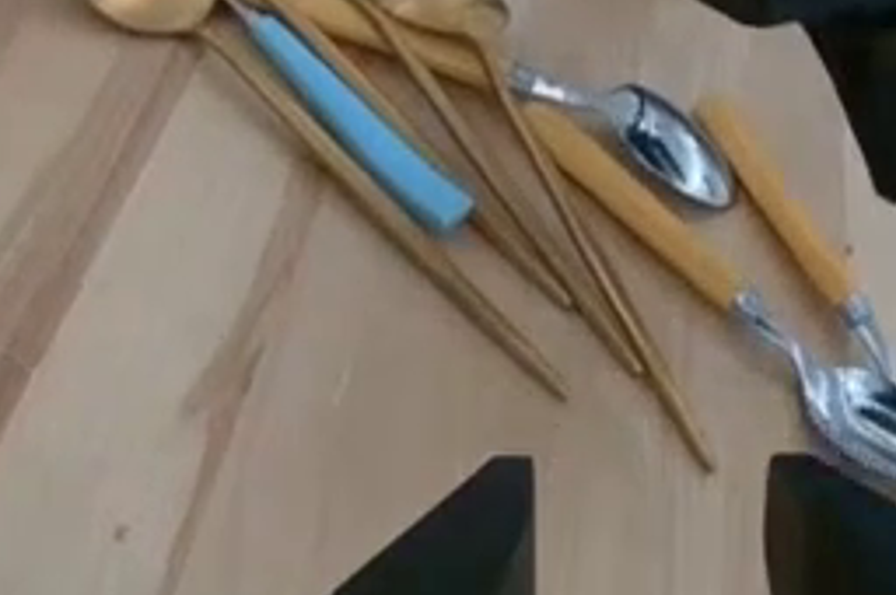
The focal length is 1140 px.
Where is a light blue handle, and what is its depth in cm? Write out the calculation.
Position in the image: (372, 141)
Opposite edges: (248, 28), (459, 222)
Size in the image = √((459 - 248)² + (222 - 28)²) = 287 px
Physical size ≈ 8.9 cm
Distance from the camera = focal length · physical size / size in the image = 1140 · 8.9 / 287 = 35.4 cm
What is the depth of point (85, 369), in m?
0.265
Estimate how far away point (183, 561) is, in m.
0.251
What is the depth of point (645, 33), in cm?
44.5
